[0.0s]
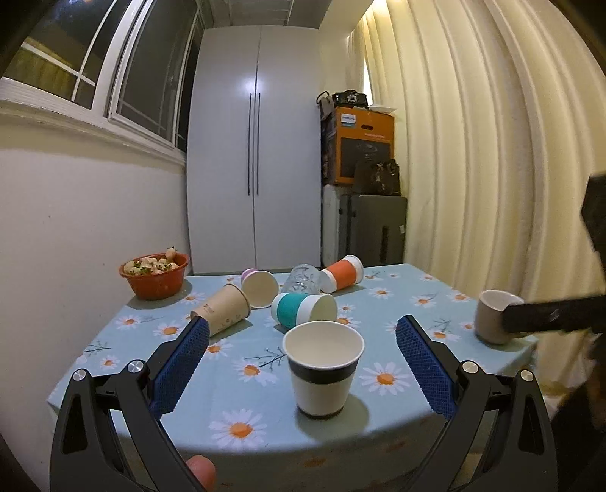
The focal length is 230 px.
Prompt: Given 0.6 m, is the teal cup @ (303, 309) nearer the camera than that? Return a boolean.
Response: True

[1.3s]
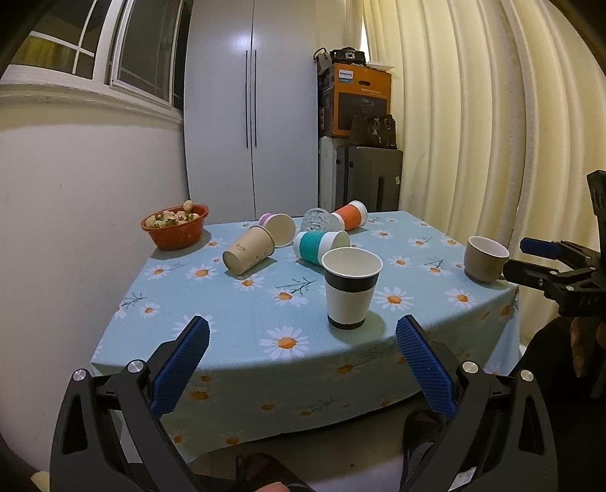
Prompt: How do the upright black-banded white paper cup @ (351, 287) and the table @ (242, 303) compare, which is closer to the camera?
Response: The upright black-banded white paper cup.

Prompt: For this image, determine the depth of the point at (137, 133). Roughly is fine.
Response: 0.8 m.

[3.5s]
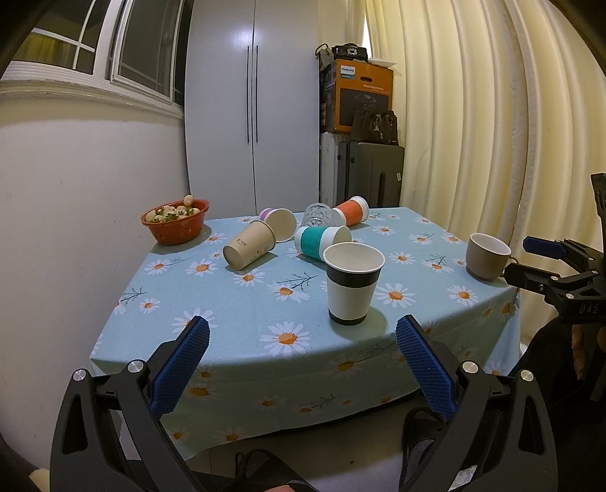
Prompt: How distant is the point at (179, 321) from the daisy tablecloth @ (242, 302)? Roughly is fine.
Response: 0.1 m.

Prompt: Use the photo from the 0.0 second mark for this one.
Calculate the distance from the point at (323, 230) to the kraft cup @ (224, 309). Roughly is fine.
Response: 1.5 m.

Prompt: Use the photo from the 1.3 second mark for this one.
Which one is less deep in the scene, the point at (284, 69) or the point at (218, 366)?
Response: The point at (218, 366).

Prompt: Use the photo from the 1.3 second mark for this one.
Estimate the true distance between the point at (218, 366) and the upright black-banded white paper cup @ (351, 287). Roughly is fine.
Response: 0.2 m.

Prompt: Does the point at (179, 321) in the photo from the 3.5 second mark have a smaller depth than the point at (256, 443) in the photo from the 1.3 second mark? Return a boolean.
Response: True

